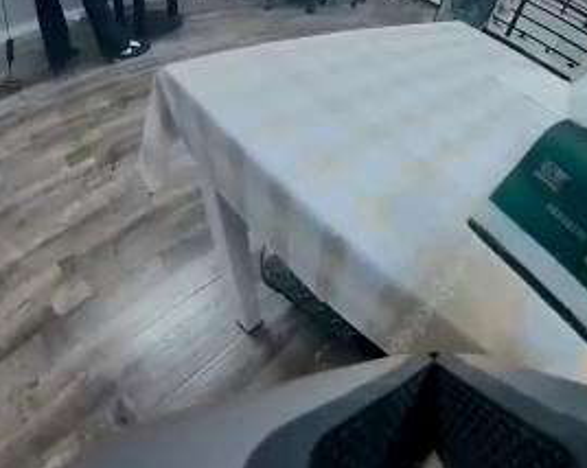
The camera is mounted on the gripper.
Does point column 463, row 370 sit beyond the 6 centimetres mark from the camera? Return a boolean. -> true
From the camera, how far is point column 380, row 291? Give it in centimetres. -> ~26.7 centimetres
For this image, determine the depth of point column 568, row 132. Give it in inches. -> ~4.8 inches
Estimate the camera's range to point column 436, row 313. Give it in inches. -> ~9.2 inches
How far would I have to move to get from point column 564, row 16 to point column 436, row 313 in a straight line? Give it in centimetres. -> ~435.7 centimetres
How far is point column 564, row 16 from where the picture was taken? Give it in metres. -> ~2.384 metres
